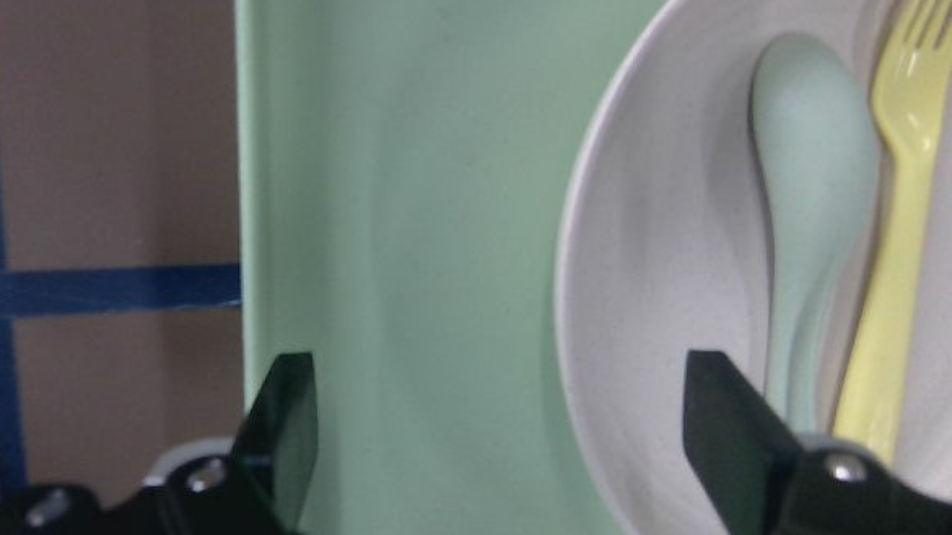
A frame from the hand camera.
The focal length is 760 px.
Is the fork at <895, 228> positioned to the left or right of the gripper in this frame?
To bring the tool in line with the fork at <895, 228>, nudge it right.
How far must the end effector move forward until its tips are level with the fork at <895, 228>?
The forward offset of the fork at <895, 228> from the gripper's fingertips along the gripper's axis is 72 mm.
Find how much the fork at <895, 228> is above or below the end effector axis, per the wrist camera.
The end-effector-frame vertical offset from the gripper line to the fork at <895, 228> comes out to 19 mm up.
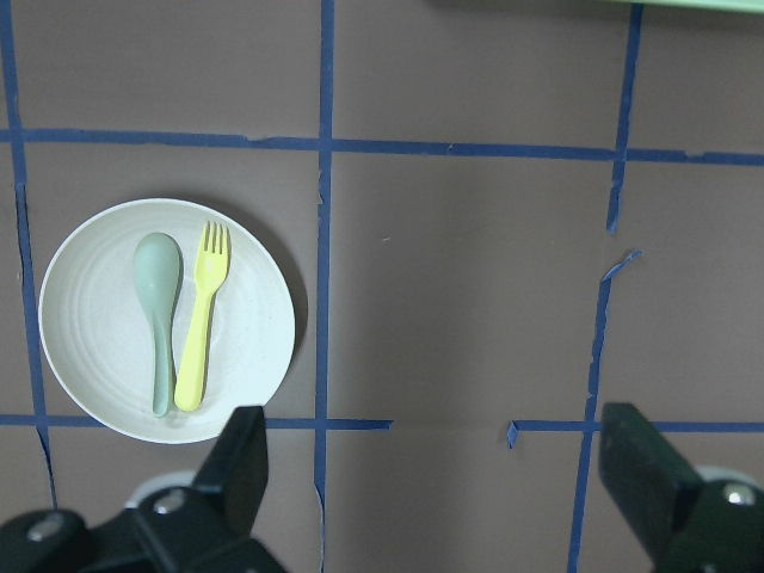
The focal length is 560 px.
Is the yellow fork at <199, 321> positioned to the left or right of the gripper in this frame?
To bring the tool in line with the yellow fork at <199, 321>, nudge it left.
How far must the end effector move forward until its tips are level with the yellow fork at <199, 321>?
The forward offset of the yellow fork at <199, 321> from the gripper's fingertips along the gripper's axis is 283 mm.
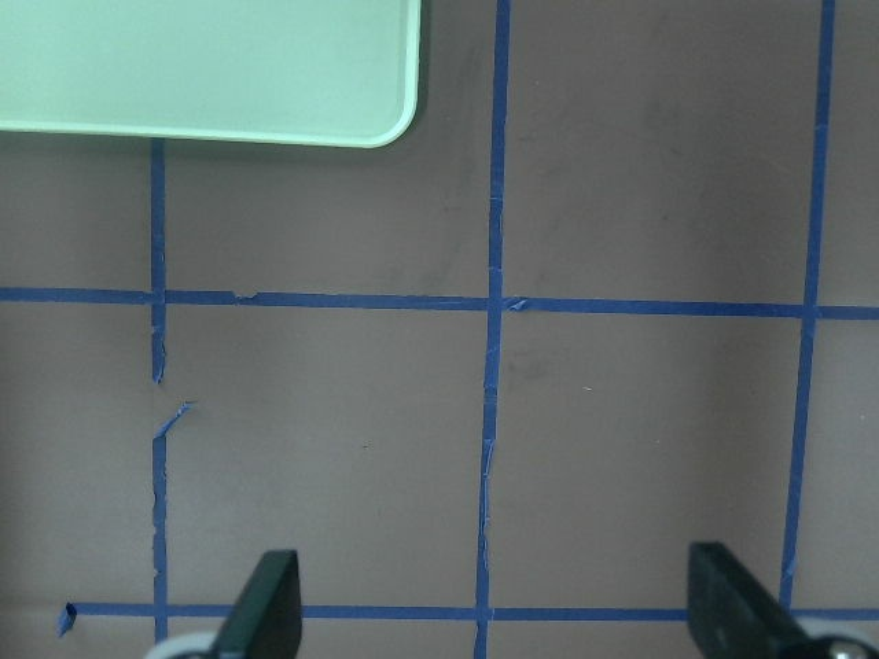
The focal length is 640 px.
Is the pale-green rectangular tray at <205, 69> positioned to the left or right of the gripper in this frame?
To bring the tool in line with the pale-green rectangular tray at <205, 69>, nudge it left.
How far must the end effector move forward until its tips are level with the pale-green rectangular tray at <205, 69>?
The forward offset of the pale-green rectangular tray at <205, 69> from the gripper's fingertips along the gripper's axis is 303 mm.
